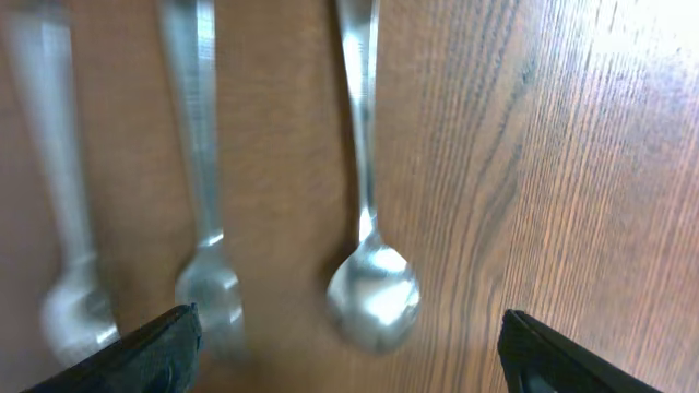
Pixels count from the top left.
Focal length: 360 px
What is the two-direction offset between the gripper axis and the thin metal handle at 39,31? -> Correction is 132 millimetres to the left and 73 millimetres up.
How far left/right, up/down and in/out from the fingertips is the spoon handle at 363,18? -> The move is 6 millimetres to the right, 77 millimetres up and 89 millimetres forward.
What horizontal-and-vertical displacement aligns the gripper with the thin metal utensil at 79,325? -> The offset is 134 millimetres to the left and 62 millimetres down.
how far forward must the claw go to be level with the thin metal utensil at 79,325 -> 60 millimetres along the approach axis.
